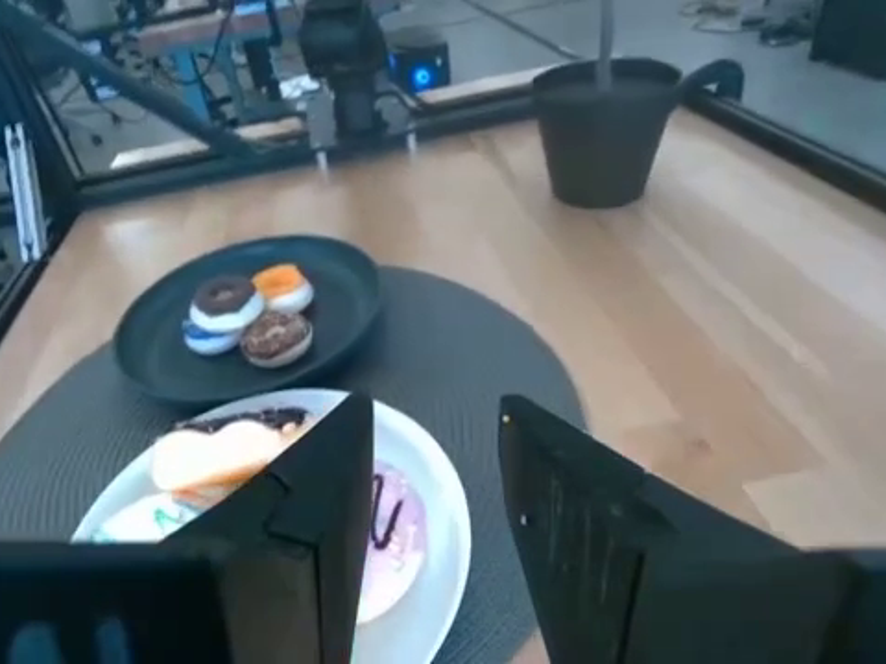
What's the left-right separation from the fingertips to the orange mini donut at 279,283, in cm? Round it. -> 9 centimeters to the left
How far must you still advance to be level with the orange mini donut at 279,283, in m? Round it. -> roughly 0.33 meters
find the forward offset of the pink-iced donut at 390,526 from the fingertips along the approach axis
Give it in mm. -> roughly 117 millimeters
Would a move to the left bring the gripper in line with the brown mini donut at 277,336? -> yes
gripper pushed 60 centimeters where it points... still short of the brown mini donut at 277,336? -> no
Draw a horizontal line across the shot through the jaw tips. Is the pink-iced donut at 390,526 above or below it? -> below
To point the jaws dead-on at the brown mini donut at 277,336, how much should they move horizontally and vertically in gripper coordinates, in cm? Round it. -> 8 centimeters to the left, then 9 centimeters down
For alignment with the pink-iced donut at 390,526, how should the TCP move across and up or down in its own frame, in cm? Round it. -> 1 centimeter to the left, then 11 centimeters down
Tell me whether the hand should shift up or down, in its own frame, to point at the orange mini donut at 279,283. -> down
